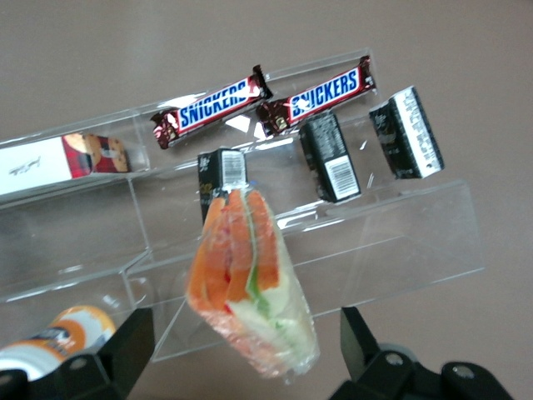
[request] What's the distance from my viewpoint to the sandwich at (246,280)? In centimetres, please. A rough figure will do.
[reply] 16
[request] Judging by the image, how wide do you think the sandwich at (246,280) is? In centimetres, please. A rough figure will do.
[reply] 5
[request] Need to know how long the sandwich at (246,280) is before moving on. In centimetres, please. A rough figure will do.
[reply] 14
